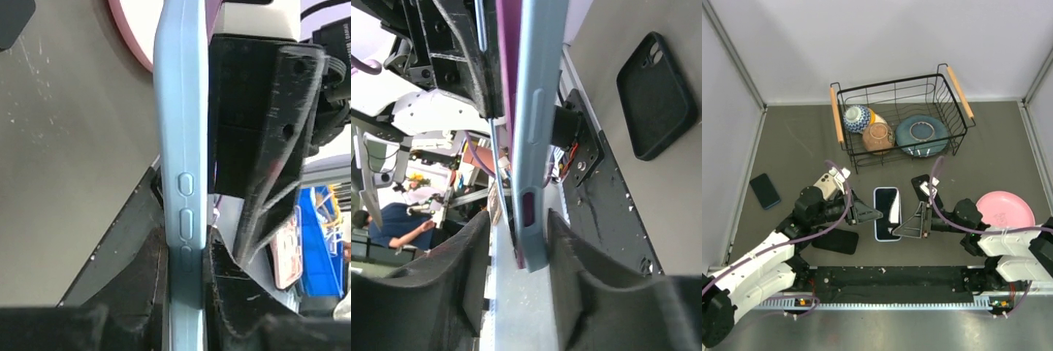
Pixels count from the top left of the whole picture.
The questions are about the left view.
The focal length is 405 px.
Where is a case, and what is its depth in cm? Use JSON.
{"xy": [182, 92], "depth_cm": 9.7}
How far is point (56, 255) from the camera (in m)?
0.33
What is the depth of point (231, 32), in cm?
22.8
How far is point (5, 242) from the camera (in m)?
0.29
